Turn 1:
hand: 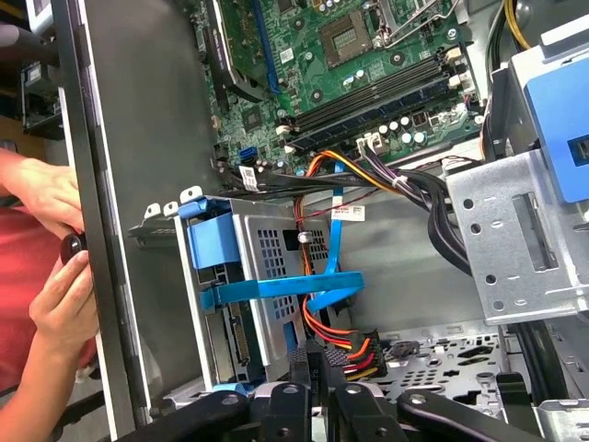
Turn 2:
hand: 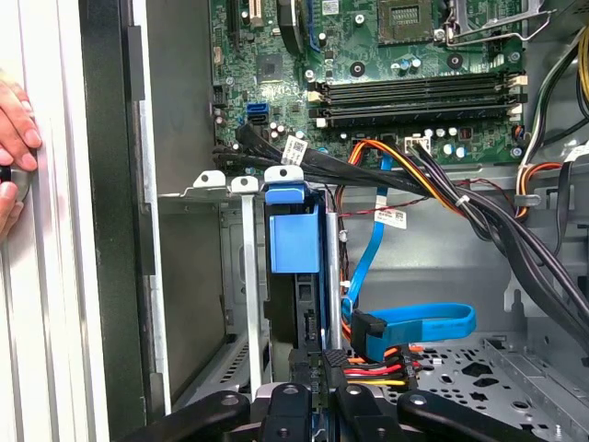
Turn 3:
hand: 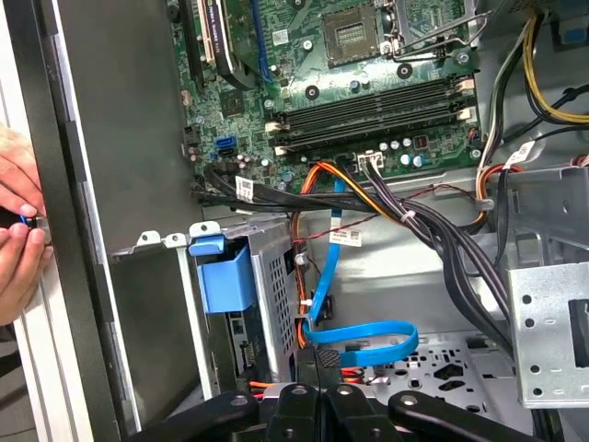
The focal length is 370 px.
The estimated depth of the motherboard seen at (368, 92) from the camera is 295 mm.
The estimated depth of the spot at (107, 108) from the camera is 220 mm.
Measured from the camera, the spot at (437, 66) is 280 mm away.
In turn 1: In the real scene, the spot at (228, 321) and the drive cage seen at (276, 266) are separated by 50 mm, point to point.
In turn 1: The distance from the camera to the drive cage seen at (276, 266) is 242 mm.
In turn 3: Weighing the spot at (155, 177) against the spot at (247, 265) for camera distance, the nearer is the spot at (247, 265).
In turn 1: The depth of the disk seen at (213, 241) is 210 mm.
